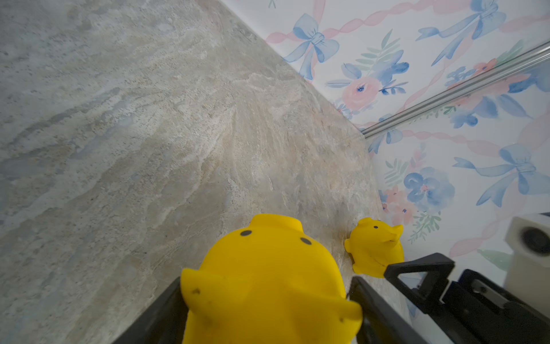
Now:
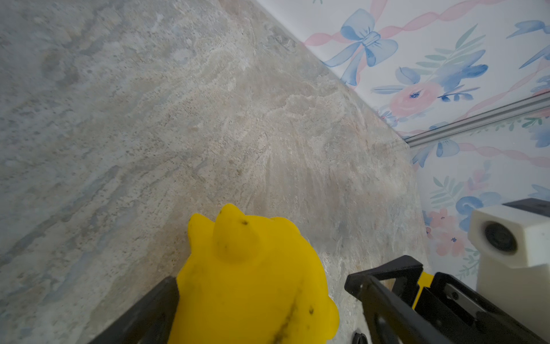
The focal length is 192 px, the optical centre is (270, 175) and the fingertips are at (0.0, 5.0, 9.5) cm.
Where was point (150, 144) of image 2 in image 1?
[142, 80]
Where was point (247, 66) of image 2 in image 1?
[216, 45]
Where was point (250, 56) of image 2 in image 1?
[218, 38]
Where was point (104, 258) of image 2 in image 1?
[110, 143]
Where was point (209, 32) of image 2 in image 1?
[185, 16]
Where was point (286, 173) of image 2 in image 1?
[249, 126]
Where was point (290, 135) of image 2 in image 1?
[252, 101]
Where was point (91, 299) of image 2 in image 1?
[102, 165]
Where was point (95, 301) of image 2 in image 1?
[105, 167]
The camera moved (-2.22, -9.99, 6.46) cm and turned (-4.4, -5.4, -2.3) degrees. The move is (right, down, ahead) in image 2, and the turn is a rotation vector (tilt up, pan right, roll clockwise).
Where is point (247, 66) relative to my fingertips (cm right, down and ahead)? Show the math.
In image 1: (216, 45)
Lens distortion: small, but non-square pixels can throw off triangulation
Estimated depth ≈ 24.6 cm
Right of the camera ≈ -3.0 cm
Down from the camera ≈ -13.1 cm
From the fingertips = (right, down, depth) - fingertips = (-3.0, -13.1, 24.6) - (0.0, 5.0, 9.5) = (-3.0, -18.1, 15.1) cm
Would the fingertips close on that exact spot? no
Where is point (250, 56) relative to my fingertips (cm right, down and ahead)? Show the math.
In image 1: (218, 38)
Lens distortion: small, but non-square pixels can throw off triangulation
Estimated depth ≈ 25.4 cm
Right of the camera ≈ -2.7 cm
Down from the camera ≈ -14.8 cm
From the fingertips = (right, down, depth) - fingertips = (-2.7, -14.8, 25.4) - (0.0, 5.0, 9.5) = (-2.7, -19.8, 15.9) cm
Would the fingertips close on that exact spot? no
